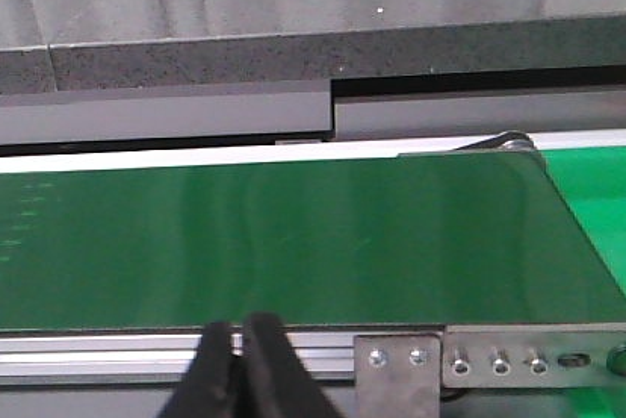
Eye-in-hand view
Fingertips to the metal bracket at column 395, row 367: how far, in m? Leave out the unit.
0.168
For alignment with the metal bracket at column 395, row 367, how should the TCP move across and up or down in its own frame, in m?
right by 0.056; down by 0.090
